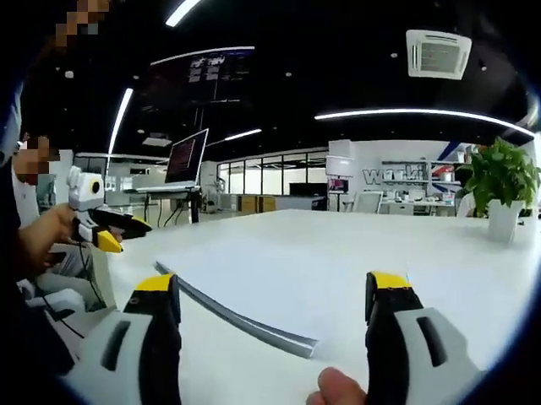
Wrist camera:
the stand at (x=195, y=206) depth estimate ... 31 in
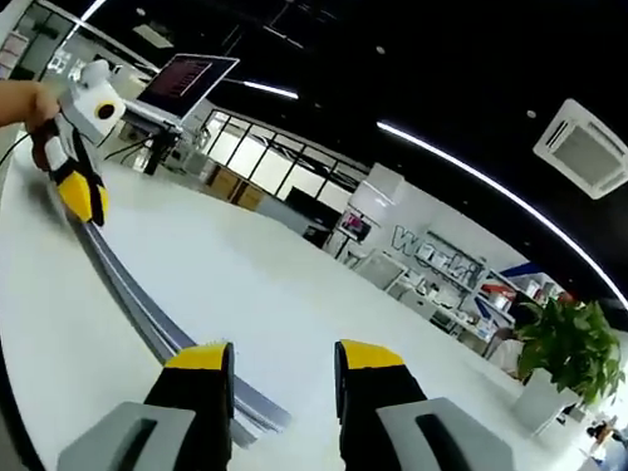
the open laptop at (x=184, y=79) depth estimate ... 24 in
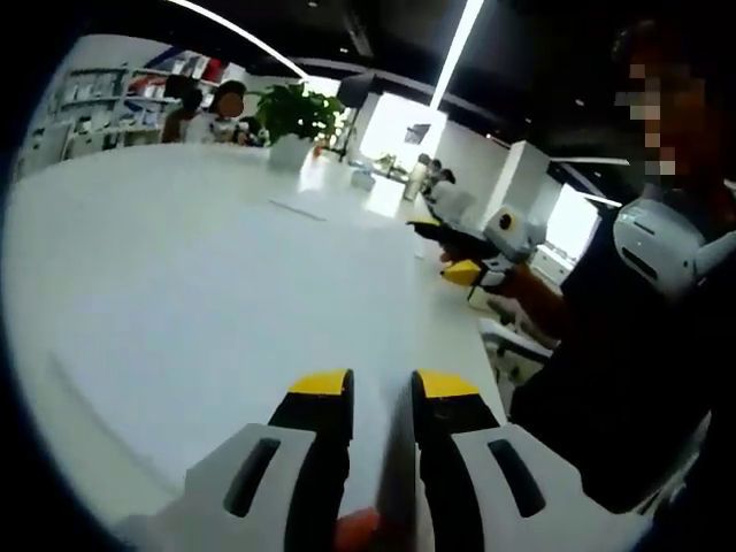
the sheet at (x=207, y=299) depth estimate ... 6 in
